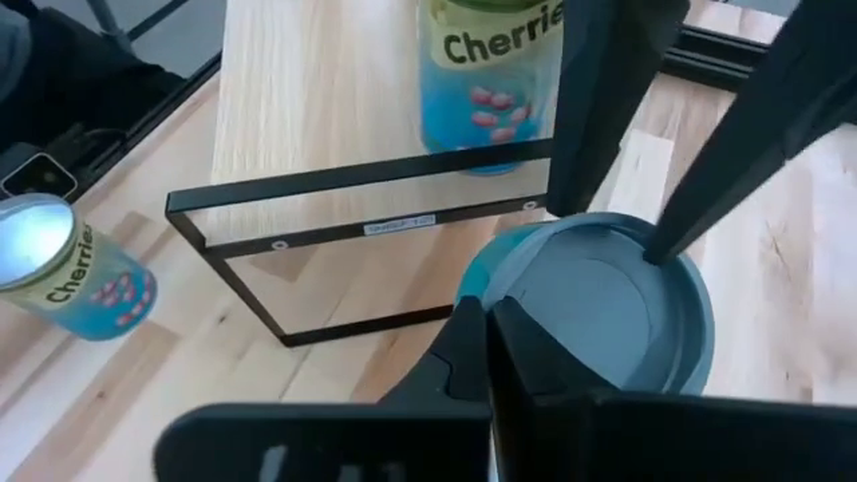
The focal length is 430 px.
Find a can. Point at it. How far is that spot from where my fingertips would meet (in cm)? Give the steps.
Where the fingertips would meet: pixel (480, 315), depth: about 10.9 cm
Can: pixel (72, 279), depth: about 27.6 cm
Forward = object depth - fingertip depth = 27.6 - 10.9 = 16.7 cm
Right of the fingertips: about -24.8 cm
Down from the fingertips: about 0.5 cm
Straight-line distance = sqrt(forward^2 + right^2 + down^2) = sqrt(16.7^2 + (-24.8)^2 + 0.5^2) = 29.9 cm
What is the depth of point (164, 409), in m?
0.307
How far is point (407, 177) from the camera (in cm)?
18.8
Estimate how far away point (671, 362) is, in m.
0.121
